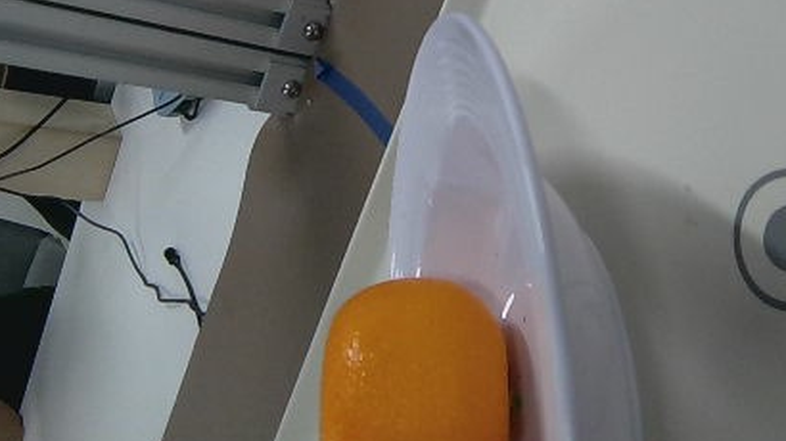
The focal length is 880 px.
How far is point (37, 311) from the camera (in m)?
1.481
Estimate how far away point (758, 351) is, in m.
0.229
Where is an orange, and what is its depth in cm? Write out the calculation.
Position in the image: (416, 367)
Opposite edges: (321, 405), (507, 405)
Size in pixels = 507 - 321 = 186 px
Real size: about 4.3 cm
Distance from the camera = focal length * real size / size in pixels = 880 * 4.3 / 186 = 20.3 cm
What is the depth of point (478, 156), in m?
0.259
